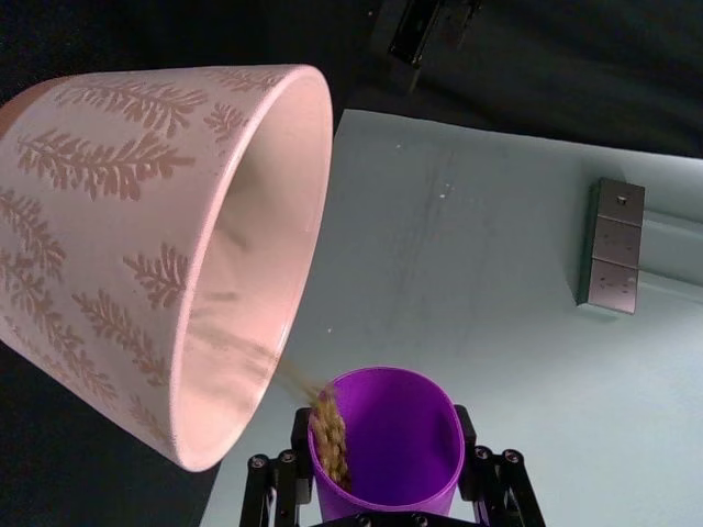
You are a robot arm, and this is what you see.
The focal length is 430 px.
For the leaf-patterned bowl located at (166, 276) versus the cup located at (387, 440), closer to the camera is the leaf-patterned bowl.
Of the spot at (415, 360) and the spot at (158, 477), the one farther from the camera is the spot at (415, 360).
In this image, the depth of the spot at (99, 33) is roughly 5.9 inches.
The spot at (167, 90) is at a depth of 4.2 inches.
